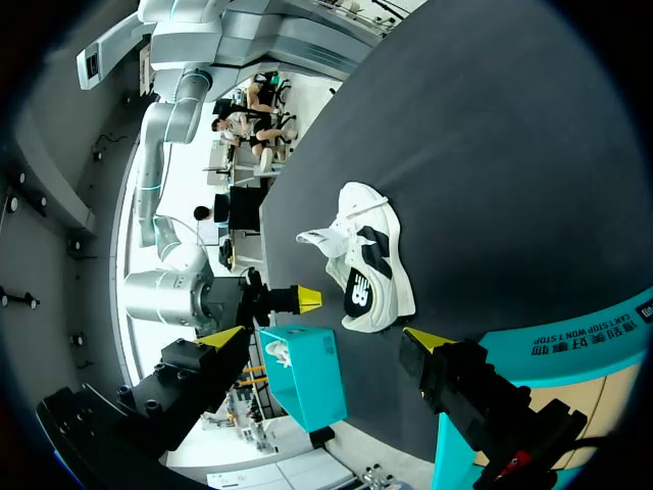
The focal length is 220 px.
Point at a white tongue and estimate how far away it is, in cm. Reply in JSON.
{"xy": [332, 242], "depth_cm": 32.8}
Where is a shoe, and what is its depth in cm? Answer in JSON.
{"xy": [359, 244], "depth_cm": 35.2}
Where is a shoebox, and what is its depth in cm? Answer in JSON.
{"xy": [307, 387], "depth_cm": 48.7}
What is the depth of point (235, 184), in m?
2.89
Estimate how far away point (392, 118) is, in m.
0.36
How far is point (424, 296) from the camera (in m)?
0.33
